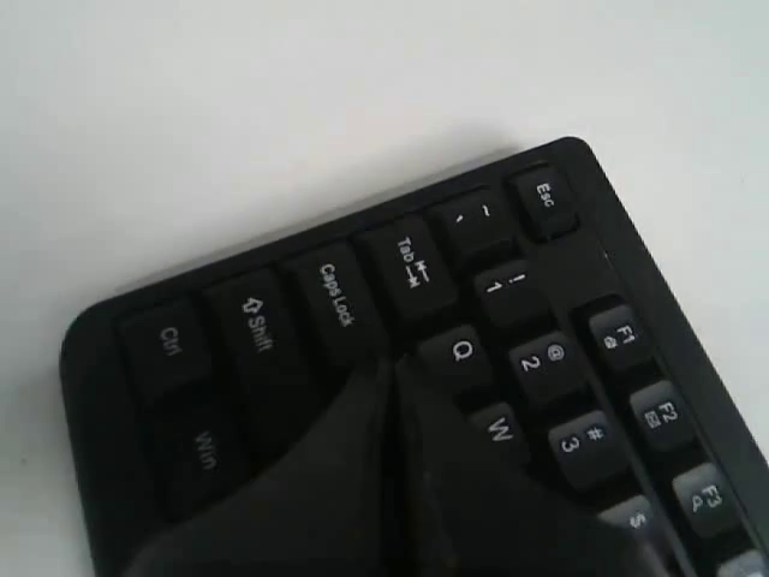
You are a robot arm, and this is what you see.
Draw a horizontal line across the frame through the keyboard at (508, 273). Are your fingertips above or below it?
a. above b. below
b.
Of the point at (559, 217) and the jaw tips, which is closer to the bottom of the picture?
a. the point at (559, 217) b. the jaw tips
b.
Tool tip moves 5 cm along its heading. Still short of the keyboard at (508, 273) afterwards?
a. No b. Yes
a.
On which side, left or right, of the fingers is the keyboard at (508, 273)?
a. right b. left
a.
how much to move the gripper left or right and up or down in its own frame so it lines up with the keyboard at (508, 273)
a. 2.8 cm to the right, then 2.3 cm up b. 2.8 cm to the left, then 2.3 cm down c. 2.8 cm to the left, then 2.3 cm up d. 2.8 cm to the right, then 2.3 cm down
a.
